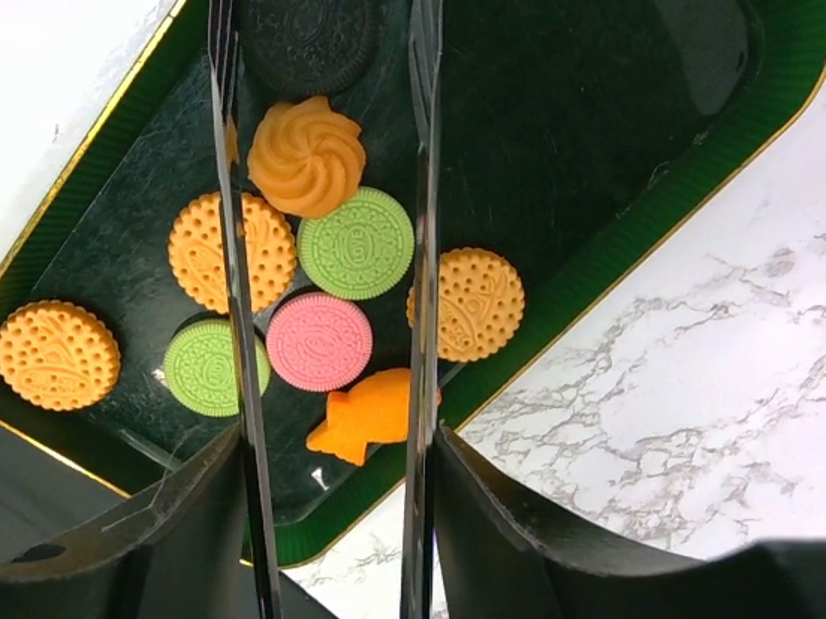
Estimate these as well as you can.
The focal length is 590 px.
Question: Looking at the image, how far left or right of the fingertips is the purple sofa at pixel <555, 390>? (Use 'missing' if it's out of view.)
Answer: missing

Question: What's the forward offset of the orange swirl at pixel <309, 156> from the fingertips along the tool axis? (Use 'missing' if it's out of view.)
Answer: ~0.103 m

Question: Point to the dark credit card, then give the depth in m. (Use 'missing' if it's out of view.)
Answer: missing

Question: I need to know whether the black round at pixel <311, 36> is less than 0.23 m from the hand's fingertips. (Use 'missing' if it's out of view.)
Answer: yes

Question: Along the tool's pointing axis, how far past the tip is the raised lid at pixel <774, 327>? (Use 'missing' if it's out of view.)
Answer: missing

Question: The green round at pixel <358, 244> sideways from the fingers: how far? (Use 'missing' if it's out of view.)
Answer: right 0.008 m

